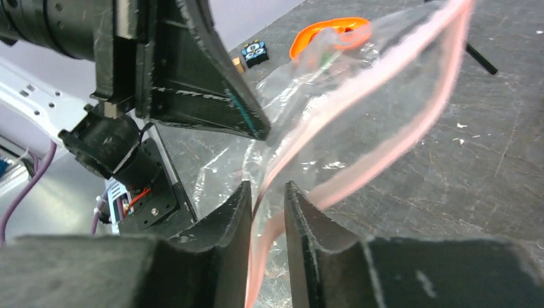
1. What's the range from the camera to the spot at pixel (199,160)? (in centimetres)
47.4 cm
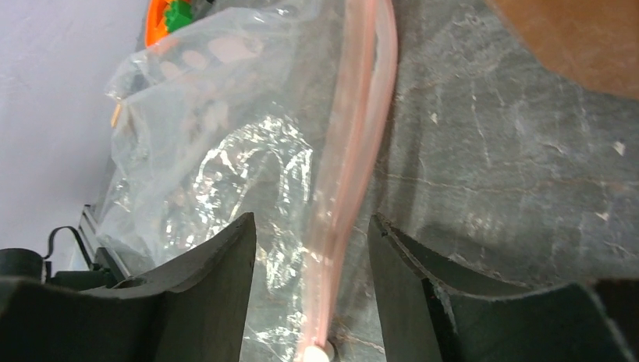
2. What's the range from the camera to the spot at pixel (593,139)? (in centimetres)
12.3 cm
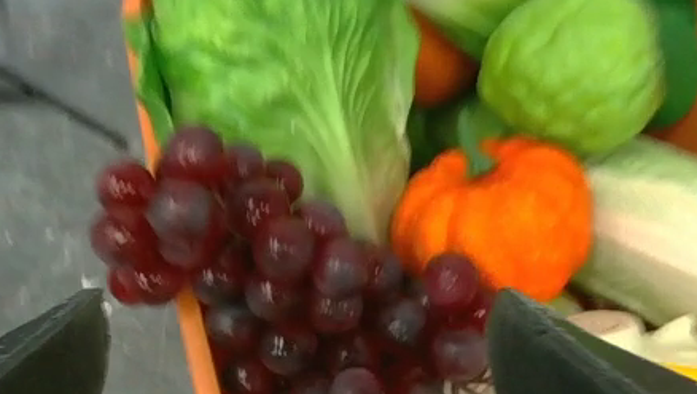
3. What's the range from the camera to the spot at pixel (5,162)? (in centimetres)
45.3 cm
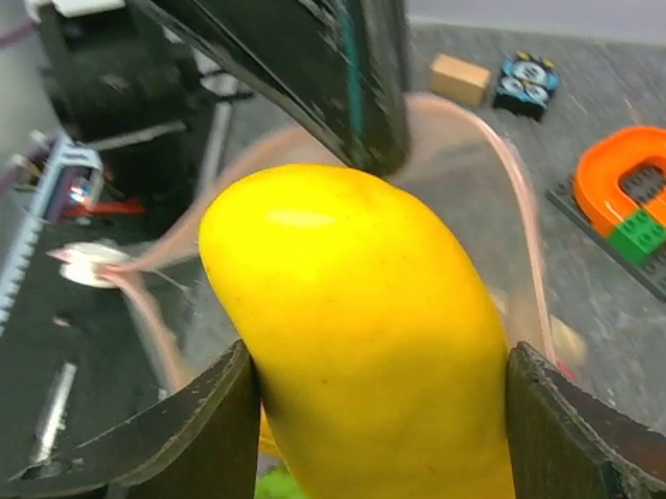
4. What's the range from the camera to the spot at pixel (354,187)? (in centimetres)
13.1 cm
